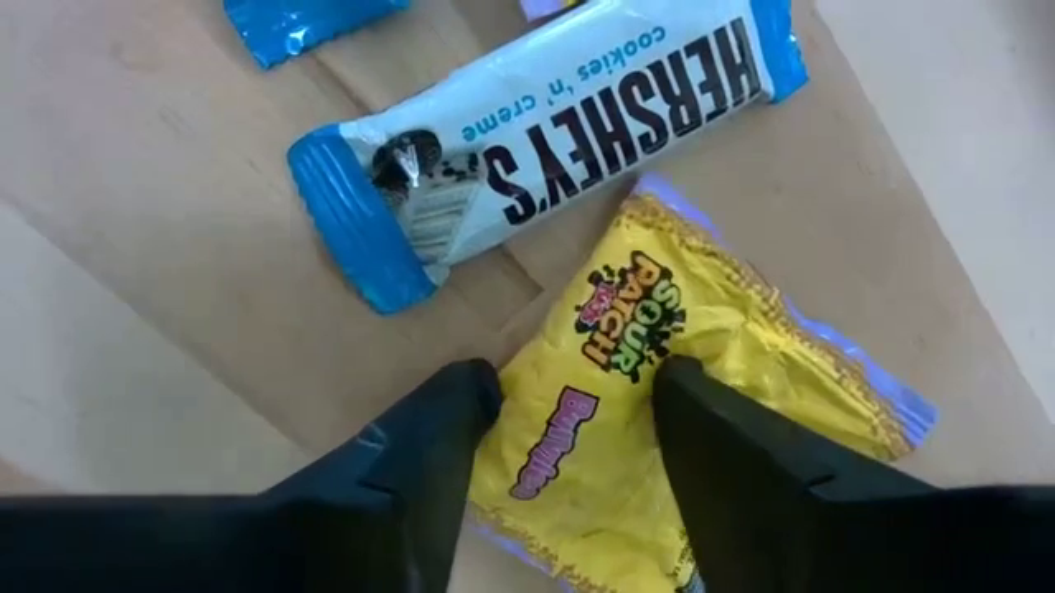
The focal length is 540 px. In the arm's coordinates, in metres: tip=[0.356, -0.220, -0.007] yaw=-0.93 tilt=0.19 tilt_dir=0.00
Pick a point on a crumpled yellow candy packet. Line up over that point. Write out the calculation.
Crumpled yellow candy packet: at (618, 437)
Spot straight below the gripper: (577, 383)
Error right in the picture: about 0.006 m
Error up in the picture: about -0.006 m
Picture right, in the arm's axes = (cos(yaw), sin(yaw)) = (cos(-0.93), sin(-0.93)) = (0.598, -0.802)
Picture up, in the arm's axes = (-sin(yaw), cos(yaw)) = (0.802, 0.598)
Move = error right * picture right + error up * picture up = 0.006 * (0.598, -0.802) + (-0.006) * (0.802, 0.598) = (-0.001, -0.008) m
Target = tip + move = (0.356, -0.220) + (-0.001, -0.008) = (0.355, -0.228) m
Length of the move = sqrt((-0.001)^2 + (-0.008)^2) = 0.008 m
Lined up already (within 0.02 m)? 0.008 < 0.02, so yes
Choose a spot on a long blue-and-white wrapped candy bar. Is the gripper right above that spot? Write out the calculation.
Long blue-and-white wrapped candy bar: at (544, 132)
Spot straight below the gripper: (577, 383)
Error right in the picture: about -0.009 m
Error up in the picture: about 0.048 m
Picture right, in the arm's axes = (cos(yaw), sin(yaw)) = (cos(-0.93), sin(-0.93)) = (0.598, -0.802)
Picture up, in the arm's axes = (-sin(yaw), cos(yaw)) = (0.802, 0.598)
Move = error right * picture right + error up * picture up = -0.009 * (0.598, -0.802) + 0.048 * (0.802, 0.598) = (0.033, 0.036) m
Target = tip + move = (0.356, -0.220) + (0.033, 0.036) = (0.389, -0.184) m
Length of the move = sqrt(0.033^2 + 0.036^2) = 0.049 m
Lined up (within 0.02 m)? 0.049 >= 0.02, so no
